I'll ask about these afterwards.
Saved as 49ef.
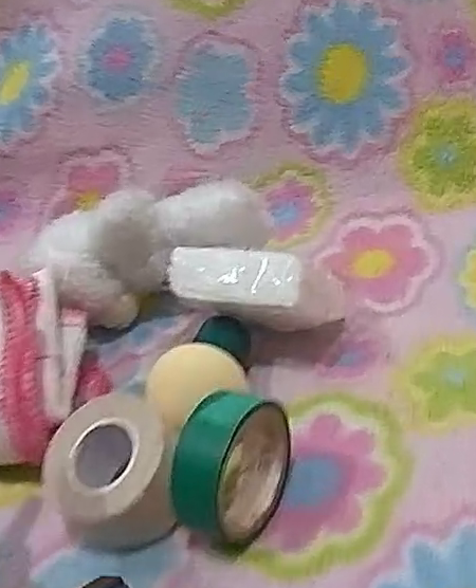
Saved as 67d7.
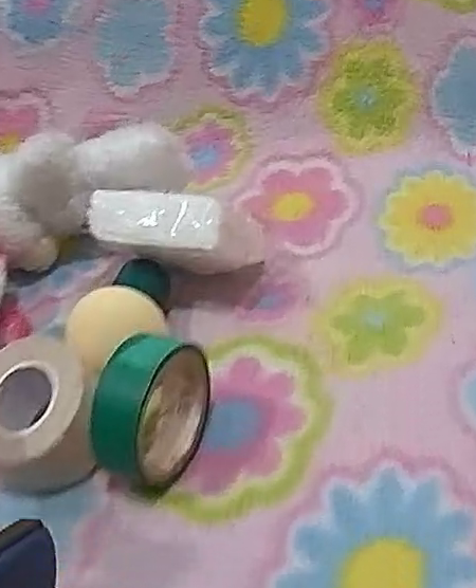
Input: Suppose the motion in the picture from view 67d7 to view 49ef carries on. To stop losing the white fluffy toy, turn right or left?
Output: Right.
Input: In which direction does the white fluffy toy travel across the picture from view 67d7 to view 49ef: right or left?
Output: Right.
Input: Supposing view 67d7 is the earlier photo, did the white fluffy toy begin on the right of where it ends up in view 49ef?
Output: No.
